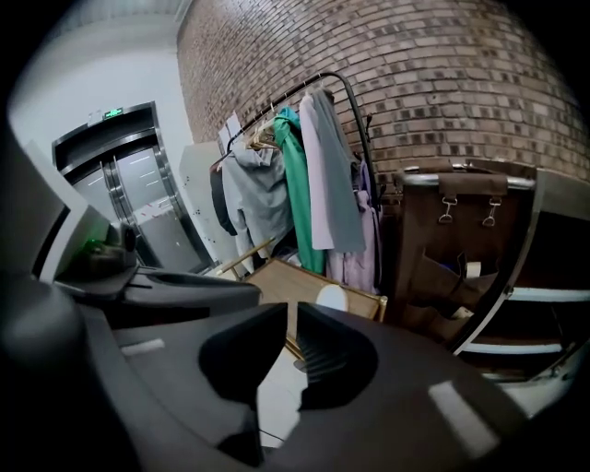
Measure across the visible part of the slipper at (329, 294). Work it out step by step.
Real size: about 10.4 cm
Edge pixels: (319, 292), (347, 300)
Size in pixels = sqrt((347 - 319)^2 + (300 - 292)^2) = 29 px
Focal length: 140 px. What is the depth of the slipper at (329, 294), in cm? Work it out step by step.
Depth = focal length * real size / size in pixels = 140 * 10.4 / 29 = 50.2 cm
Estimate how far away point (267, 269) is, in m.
0.798
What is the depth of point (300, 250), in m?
0.648
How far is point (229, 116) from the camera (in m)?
1.071
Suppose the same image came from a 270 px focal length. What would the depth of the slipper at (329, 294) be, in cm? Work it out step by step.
Depth = focal length * real size / size in pixels = 270 * 10.4 / 29 = 96.8 cm
